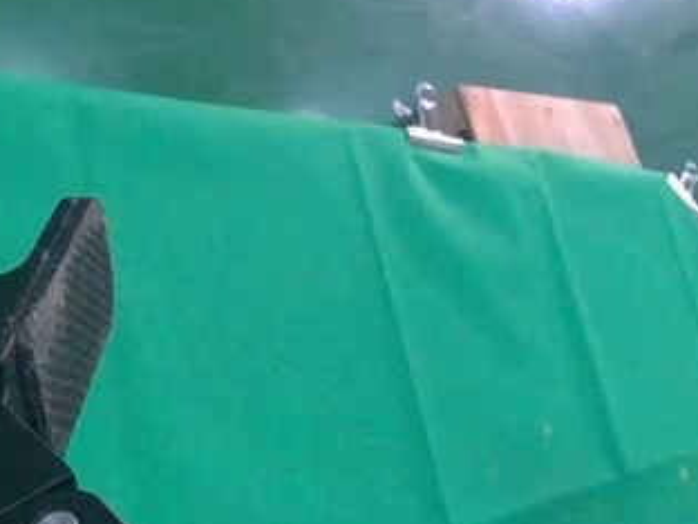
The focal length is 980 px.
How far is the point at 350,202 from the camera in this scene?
2.612 ft

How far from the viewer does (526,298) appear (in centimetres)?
93.1

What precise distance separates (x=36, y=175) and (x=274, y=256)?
0.623ft

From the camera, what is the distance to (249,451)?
660 mm

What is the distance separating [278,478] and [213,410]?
66 millimetres

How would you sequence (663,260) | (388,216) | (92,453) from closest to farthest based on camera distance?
(92,453) → (388,216) → (663,260)

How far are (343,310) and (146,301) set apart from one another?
0.575 feet

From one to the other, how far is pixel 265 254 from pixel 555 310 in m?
0.363

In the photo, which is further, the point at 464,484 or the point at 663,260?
the point at 663,260

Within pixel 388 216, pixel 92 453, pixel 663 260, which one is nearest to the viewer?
pixel 92 453

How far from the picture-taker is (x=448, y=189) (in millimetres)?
896

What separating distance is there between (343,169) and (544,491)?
0.330 m

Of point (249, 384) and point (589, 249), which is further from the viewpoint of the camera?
point (589, 249)

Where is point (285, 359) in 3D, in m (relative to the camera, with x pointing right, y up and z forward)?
(-0.045, -0.068, 0.705)

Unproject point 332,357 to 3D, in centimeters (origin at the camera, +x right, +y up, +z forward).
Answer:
(-1.3, -7.0, 73.6)

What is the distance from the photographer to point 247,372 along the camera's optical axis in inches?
26.69

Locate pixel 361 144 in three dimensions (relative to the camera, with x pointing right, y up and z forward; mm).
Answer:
(10, 100, 821)

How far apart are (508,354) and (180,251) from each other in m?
0.353

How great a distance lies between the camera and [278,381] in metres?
0.694

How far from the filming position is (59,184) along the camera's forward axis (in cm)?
61.1

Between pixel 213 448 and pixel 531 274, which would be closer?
pixel 213 448

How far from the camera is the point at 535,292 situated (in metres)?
0.943

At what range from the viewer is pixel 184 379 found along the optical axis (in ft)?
2.103
